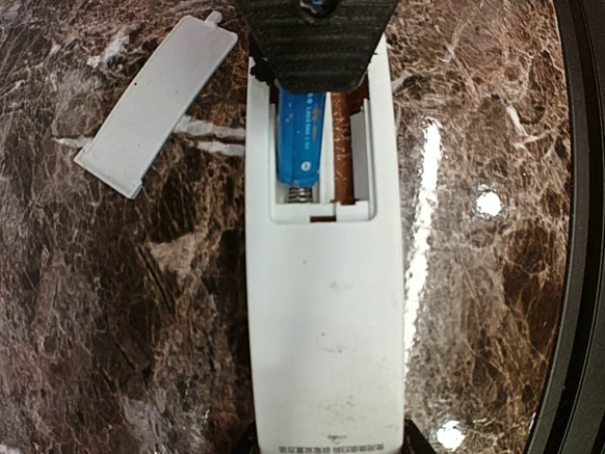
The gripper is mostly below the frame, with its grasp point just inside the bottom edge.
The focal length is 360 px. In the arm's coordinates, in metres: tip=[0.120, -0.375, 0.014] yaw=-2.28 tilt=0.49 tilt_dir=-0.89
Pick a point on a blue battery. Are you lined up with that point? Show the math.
Blue battery: pixel (301, 111)
Spot straight below the gripper: (332, 437)
Offset right in the image ≈ -0.007 m
Offset up in the image ≈ 0.081 m
Image right, in the arm's axes = (cos(yaw), sin(yaw)) = (cos(-2.28), sin(-2.28)) = (-0.651, -0.759)
Image up, in the arm's axes = (-sin(yaw), cos(yaw)) = (0.759, -0.651)
Move = offset right × image right + offset up × image up = -0.007 × (-0.651, -0.759) + 0.081 × (0.759, -0.651) = (0.066, -0.047) m
New position = tip + move = (0.120, -0.375) + (0.066, -0.047) = (0.186, -0.422) m
Length of the move = √(0.066² + (-0.047)²) = 0.081 m
Lined up (within 0.02 m)? 0.081 ≥ 0.02, so no
